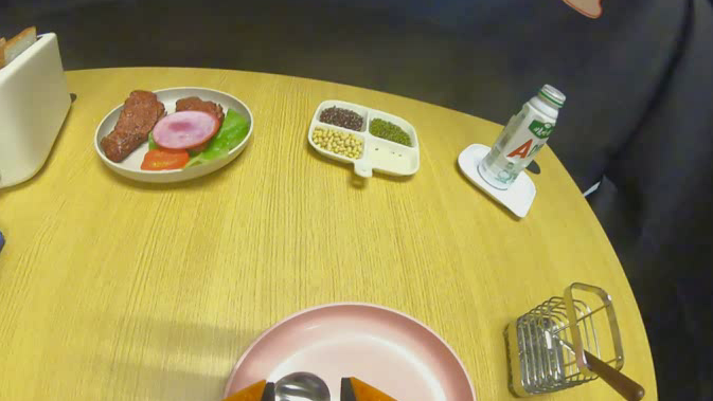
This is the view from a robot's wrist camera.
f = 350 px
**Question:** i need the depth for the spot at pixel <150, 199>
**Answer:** ~12.4in

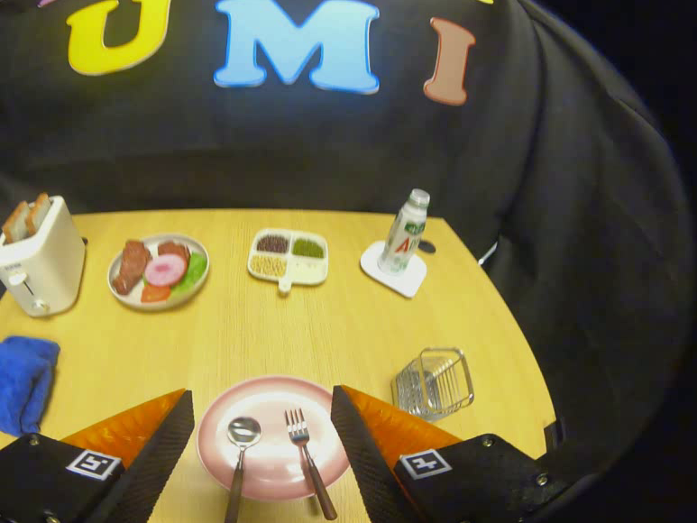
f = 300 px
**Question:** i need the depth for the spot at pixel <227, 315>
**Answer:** ~17.1in

